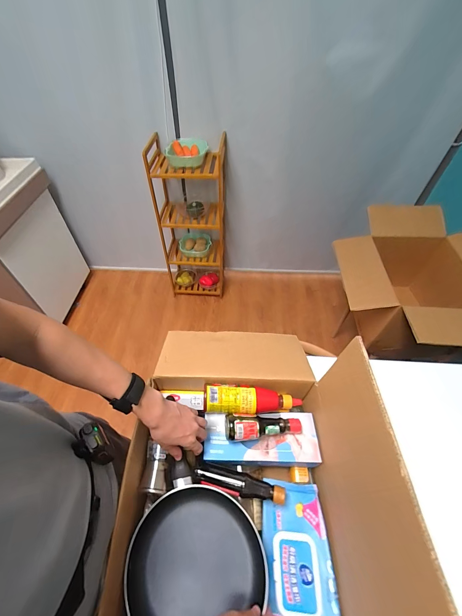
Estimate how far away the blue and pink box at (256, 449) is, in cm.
60.0
